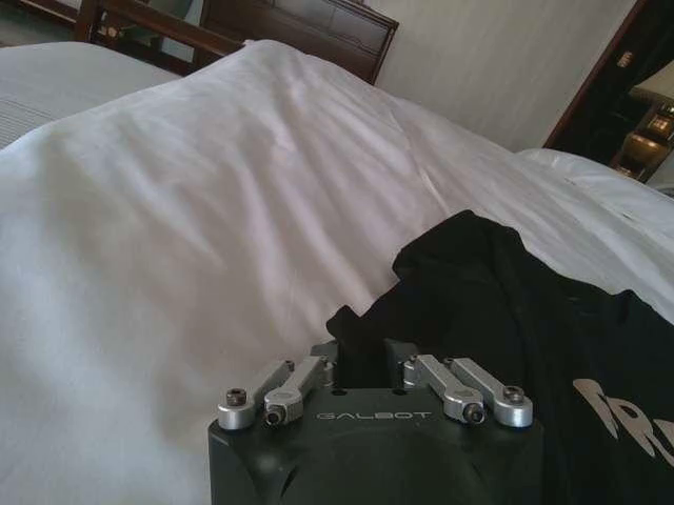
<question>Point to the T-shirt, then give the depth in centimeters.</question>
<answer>495,306, 28.3 cm</answer>
